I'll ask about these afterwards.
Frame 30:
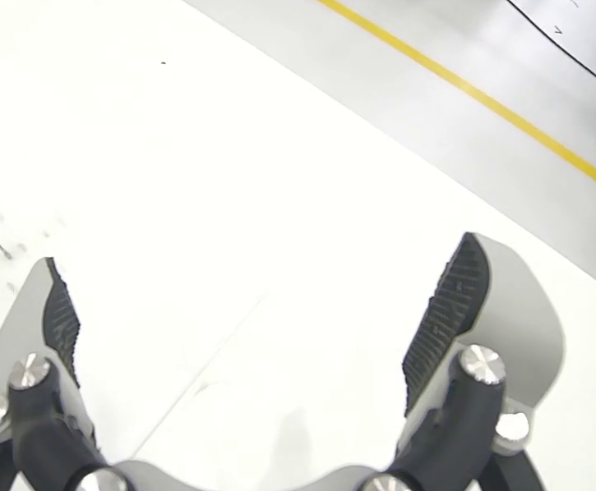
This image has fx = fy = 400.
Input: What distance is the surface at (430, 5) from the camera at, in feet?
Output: Around 7.5 feet
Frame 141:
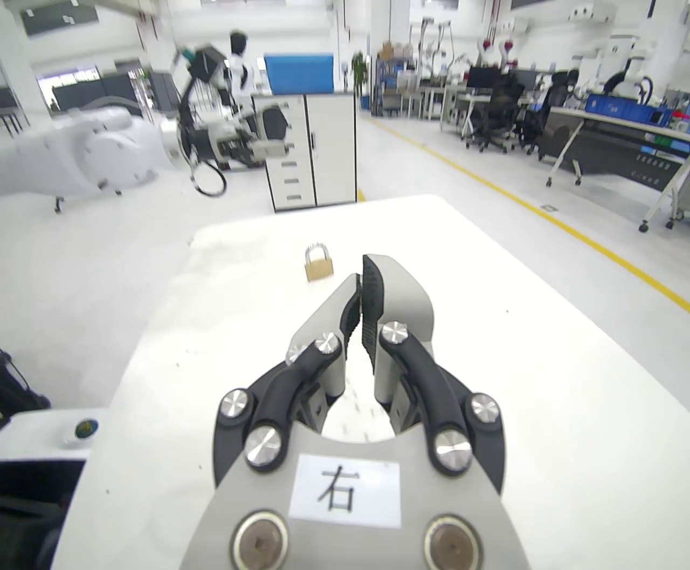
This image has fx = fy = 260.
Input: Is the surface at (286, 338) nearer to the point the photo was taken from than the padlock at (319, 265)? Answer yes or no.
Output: Yes
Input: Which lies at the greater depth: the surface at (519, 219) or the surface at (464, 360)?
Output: The surface at (519, 219)
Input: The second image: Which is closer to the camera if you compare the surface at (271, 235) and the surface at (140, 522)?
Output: The surface at (140, 522)
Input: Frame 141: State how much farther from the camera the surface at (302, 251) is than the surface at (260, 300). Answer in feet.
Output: Around 0.3 feet
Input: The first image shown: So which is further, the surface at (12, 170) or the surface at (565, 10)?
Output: The surface at (565, 10)
